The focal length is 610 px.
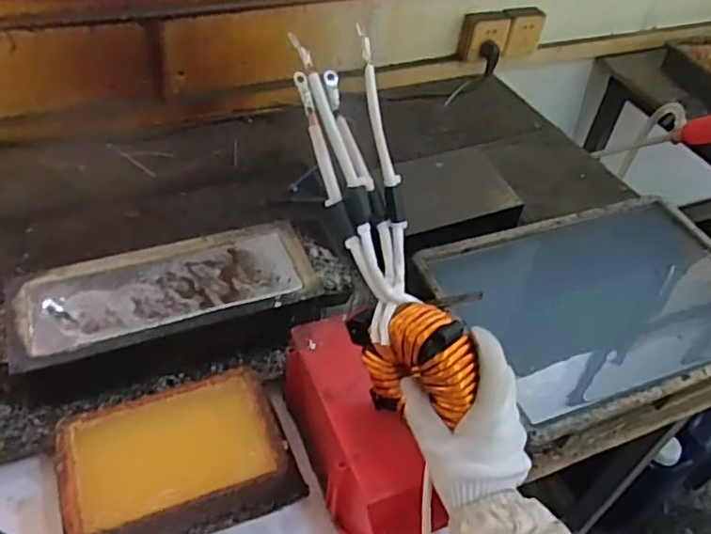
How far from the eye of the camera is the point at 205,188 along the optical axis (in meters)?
0.975

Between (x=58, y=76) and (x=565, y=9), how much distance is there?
1.007 m

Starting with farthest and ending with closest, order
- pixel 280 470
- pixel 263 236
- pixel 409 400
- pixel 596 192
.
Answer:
1. pixel 596 192
2. pixel 263 236
3. pixel 280 470
4. pixel 409 400

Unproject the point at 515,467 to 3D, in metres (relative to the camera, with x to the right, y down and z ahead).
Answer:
(0.127, 0.159, 0.487)

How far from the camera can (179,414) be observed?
24.66 inches

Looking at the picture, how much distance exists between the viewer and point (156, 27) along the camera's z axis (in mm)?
1008

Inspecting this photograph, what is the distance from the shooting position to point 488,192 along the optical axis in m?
0.910

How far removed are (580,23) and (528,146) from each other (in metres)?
0.410

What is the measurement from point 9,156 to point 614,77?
4.277 feet

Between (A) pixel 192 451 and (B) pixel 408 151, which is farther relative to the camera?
(B) pixel 408 151

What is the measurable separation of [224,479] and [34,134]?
73.3 cm

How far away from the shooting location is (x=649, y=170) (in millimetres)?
2111

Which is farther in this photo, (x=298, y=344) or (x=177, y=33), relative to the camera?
(x=177, y=33)

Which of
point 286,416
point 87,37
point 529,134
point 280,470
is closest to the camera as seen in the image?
point 280,470

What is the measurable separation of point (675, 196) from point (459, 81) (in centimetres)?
116.3

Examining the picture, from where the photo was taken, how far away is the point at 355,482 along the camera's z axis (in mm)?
548

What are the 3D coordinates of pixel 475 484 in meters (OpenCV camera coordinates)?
(0.091, 0.166, 0.468)

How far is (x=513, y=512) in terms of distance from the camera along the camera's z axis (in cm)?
45.6

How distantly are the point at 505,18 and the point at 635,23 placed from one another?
0.365 metres

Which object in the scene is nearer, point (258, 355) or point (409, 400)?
point (409, 400)

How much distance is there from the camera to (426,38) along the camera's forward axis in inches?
48.90

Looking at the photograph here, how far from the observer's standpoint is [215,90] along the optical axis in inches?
45.06

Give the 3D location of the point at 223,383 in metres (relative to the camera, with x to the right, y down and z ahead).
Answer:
(-0.141, 0.124, 0.656)
